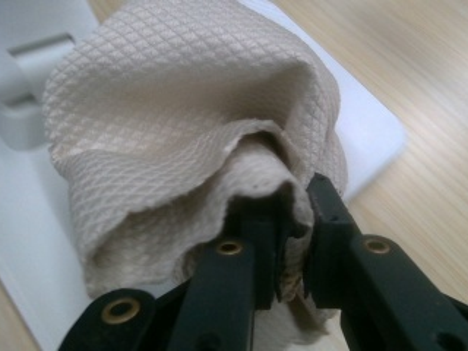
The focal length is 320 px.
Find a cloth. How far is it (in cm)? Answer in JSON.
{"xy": [192, 101], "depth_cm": 8.6}
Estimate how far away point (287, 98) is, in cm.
8.8
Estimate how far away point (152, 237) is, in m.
0.085
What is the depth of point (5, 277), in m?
0.103
